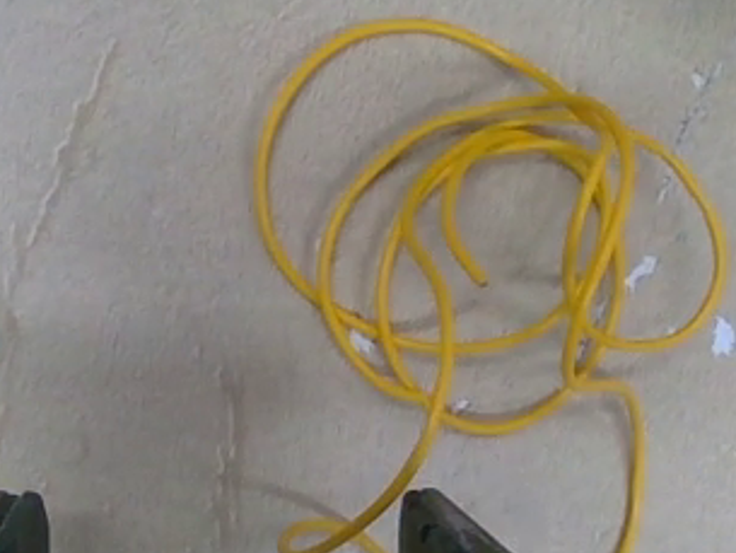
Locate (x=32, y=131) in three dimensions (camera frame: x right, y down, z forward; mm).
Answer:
(-55, -24, 167)

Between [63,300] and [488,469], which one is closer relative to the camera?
[63,300]

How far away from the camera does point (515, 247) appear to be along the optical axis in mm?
191

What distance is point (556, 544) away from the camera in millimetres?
197

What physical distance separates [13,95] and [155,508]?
0.073 meters

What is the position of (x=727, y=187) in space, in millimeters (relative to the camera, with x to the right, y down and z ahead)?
(66, -16, 201)

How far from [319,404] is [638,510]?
0.217 feet

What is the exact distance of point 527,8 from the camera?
0.618ft

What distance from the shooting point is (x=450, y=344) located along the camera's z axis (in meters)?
0.187

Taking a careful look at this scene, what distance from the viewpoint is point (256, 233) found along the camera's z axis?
178 mm

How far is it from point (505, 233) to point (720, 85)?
0.049 metres

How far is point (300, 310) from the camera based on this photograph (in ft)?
0.594

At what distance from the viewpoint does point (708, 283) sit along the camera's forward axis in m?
0.202

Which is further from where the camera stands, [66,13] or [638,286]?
[638,286]

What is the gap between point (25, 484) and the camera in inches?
6.69

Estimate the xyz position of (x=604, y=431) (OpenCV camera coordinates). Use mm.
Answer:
(44, 29, 198)

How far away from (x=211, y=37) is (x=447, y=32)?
0.041m

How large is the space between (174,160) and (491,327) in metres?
0.064

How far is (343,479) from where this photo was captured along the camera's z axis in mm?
185

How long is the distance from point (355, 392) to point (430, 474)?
0.021 meters

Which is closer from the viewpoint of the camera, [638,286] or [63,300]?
[63,300]
